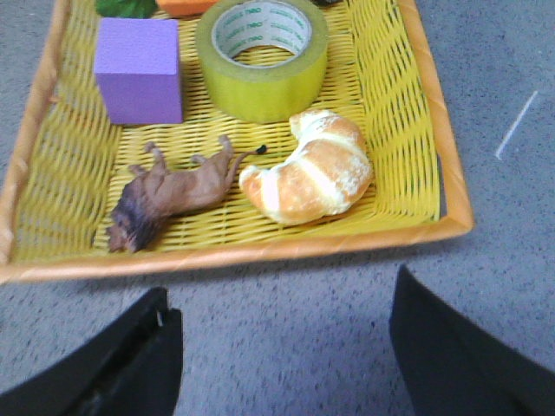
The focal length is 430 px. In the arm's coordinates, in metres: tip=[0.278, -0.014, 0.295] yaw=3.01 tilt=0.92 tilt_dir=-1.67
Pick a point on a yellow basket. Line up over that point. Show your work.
Yellow basket: at (68, 173)
Where the gripper would land: (301, 400)
Gap right in the picture ≈ -0.161 m
Gap up in the picture ≈ 0.147 m
Picture right, in the arm's axes = (cos(yaw), sin(yaw)) = (cos(3.01), sin(3.01)) = (-0.991, 0.131)
Picture up, in the arm's axes = (-sin(yaw), cos(yaw)) = (-0.131, -0.991)
Move = gap right × picture right + gap up × picture up = -0.161 × (-0.991, 0.131) + 0.147 × (-0.131, -0.991) = (0.140, -0.167) m
New position = tip + move = (0.278, -0.014) + (0.140, -0.167) = (0.418, -0.181) m
Length of the move = √(0.140² + (-0.167)²) = 0.218 m
Lined up to begin with (within 0.02 m)? 0.218 ≥ 0.02, so no
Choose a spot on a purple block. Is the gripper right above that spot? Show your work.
Purple block: at (137, 49)
Where the gripper would land: (301, 400)
Gap right in the picture ≈ -0.112 m
Gap up in the picture ≈ 0.237 m
Picture right, in the arm's axes = (cos(yaw), sin(yaw)) = (cos(3.01), sin(3.01)) = (-0.991, 0.131)
Picture up, in the arm's axes = (-sin(yaw), cos(yaw)) = (-0.131, -0.991)
Move = gap right × picture right + gap up × picture up = -0.112 × (-0.991, 0.131) + 0.237 × (-0.131, -0.991) = (0.080, -0.250) m
New position = tip + move = (0.278, -0.014) + (0.080, -0.250) = (0.358, -0.264) m
Length of the move = √(0.080² + (-0.250)²) = 0.262 m
Lined up (within 0.02 m)? 0.262 ≥ 0.02, so no
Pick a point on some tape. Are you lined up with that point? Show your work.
Tape: at (253, 93)
Where the gripper would land: (301, 400)
Gap right in the picture ≈ -0.026 m
Gap up in the picture ≈ 0.213 m
Picture right, in the arm's axes = (cos(yaw), sin(yaw)) = (cos(3.01), sin(3.01)) = (-0.991, 0.131)
Picture up, in the arm's axes = (-sin(yaw), cos(yaw)) = (-0.131, -0.991)
Move = gap right × picture right + gap up × picture up = -0.026 × (-0.991, 0.131) + 0.213 × (-0.131, -0.991) = (-0.002, -0.214) m
New position = tip + move = (0.278, -0.014) + (-0.002, -0.214) = (0.276, -0.228) m
Length of the move = √((-0.002)² + (-0.214)²) = 0.214 m
Lined up (within 0.02 m)? 0.214 ≥ 0.02, so no
